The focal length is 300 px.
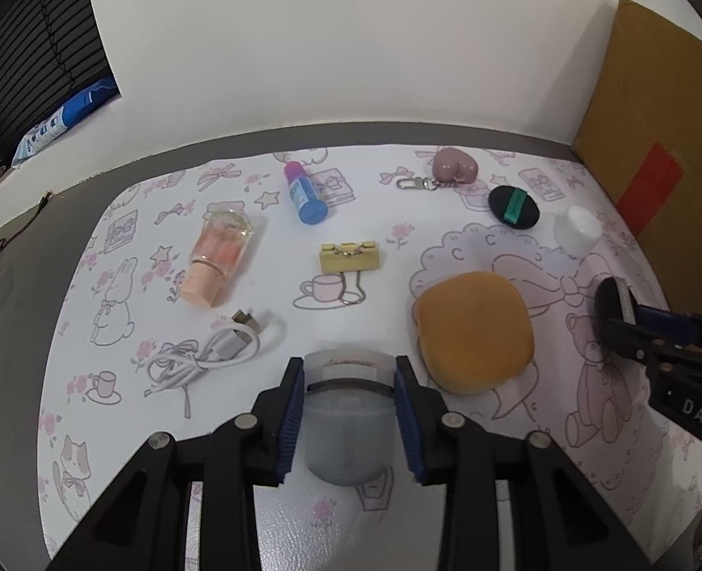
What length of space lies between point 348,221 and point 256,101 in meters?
0.17

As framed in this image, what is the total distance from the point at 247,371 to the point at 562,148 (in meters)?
0.38

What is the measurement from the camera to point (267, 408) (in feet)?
0.27

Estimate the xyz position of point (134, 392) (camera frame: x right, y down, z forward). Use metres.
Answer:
(-0.125, 0.061, 0.129)

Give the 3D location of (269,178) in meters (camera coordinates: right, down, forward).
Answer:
(-0.063, -0.083, 0.214)

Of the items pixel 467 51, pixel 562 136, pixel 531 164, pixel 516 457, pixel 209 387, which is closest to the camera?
pixel 516 457

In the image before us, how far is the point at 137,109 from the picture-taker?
0.674ft

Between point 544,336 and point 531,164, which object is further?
point 531,164

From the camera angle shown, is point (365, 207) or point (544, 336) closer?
point (544, 336)

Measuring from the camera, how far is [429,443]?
0.07 m

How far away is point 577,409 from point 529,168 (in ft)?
0.69

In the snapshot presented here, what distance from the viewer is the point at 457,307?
0.14 meters

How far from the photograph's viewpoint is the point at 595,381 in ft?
0.41

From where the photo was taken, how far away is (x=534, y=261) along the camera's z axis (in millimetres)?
169

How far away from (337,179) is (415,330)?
12.6cm

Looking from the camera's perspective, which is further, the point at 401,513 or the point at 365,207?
the point at 365,207

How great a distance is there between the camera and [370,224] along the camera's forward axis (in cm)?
18.5

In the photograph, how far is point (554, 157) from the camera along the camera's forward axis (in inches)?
9.43

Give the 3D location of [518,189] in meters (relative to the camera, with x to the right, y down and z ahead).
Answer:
(0.124, -0.071, 0.187)

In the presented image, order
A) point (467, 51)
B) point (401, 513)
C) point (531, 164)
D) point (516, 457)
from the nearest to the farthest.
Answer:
1. point (516, 457)
2. point (401, 513)
3. point (467, 51)
4. point (531, 164)

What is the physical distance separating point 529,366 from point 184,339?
19.0 cm

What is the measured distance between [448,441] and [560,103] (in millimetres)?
348

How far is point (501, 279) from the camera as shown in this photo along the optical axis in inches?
5.62
